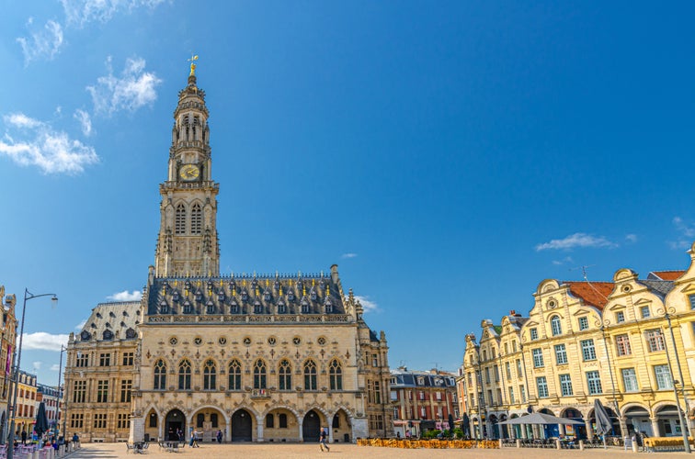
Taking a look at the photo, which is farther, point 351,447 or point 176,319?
point 176,319

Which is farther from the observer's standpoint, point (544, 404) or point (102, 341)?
point (102, 341)

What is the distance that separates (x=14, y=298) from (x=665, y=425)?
57824 millimetres

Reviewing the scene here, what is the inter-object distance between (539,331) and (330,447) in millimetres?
21340

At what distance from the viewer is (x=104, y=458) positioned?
34656 mm

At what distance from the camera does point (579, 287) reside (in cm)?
4991

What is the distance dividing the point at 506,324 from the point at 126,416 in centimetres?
4319

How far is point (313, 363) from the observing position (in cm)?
5484

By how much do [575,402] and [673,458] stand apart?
58.6ft

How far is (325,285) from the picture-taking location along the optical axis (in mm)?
61594

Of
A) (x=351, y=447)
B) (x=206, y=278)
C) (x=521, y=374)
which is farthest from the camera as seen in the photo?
(x=206, y=278)

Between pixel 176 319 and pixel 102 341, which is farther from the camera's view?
pixel 102 341

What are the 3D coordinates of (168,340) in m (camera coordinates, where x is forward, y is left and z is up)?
(54.41, 17.47, -10.82)

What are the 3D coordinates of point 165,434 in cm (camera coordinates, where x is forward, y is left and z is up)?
(5219, 1701, -1925)

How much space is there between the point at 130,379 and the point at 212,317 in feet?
54.5

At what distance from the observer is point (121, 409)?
207 feet

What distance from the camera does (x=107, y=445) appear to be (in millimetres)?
53312

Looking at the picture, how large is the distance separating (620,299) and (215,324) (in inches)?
1437

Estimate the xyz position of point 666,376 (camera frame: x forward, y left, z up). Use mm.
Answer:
(39781, -22753, -10539)

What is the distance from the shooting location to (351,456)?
1291 inches

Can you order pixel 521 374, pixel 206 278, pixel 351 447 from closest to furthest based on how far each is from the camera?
pixel 351 447
pixel 521 374
pixel 206 278

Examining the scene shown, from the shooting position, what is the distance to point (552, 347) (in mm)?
48906

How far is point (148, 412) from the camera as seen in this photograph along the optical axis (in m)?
52.2
